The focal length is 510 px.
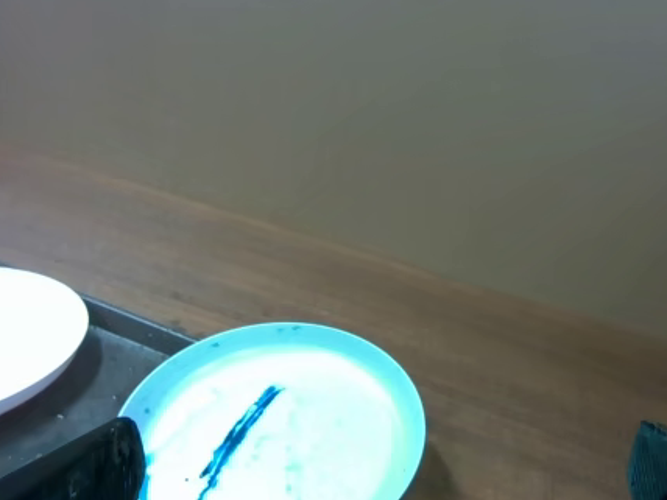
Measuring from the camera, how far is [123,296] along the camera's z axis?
0.471m

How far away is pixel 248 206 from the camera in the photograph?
27.13 inches

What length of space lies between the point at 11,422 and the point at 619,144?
22.31 inches

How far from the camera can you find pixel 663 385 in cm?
47.5

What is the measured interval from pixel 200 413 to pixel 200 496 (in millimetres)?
59

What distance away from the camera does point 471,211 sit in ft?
1.916

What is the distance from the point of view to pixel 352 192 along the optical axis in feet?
2.062

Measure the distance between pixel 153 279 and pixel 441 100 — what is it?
354mm

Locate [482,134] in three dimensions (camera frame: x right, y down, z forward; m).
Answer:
(0.166, -0.128, 0.549)

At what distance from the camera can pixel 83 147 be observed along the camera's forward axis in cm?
75.1

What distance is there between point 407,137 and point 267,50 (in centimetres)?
19.4

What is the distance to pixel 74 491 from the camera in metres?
0.078

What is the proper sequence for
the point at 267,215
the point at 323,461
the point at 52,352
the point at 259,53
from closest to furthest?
the point at 323,461 < the point at 52,352 < the point at 259,53 < the point at 267,215

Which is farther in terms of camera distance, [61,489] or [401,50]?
[401,50]

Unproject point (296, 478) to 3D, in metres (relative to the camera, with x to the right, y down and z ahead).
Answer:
(-0.021, 0.134, 0.297)

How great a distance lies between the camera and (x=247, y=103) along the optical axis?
63.8cm

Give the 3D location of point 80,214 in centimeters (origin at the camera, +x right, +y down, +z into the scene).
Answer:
(-28.9, -4.1, 61.4)

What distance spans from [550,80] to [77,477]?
0.544 metres

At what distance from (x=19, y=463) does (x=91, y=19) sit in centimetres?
57.1

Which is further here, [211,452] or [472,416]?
[472,416]

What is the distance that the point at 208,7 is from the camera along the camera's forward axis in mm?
613

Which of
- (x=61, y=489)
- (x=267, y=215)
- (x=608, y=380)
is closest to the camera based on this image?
(x=61, y=489)
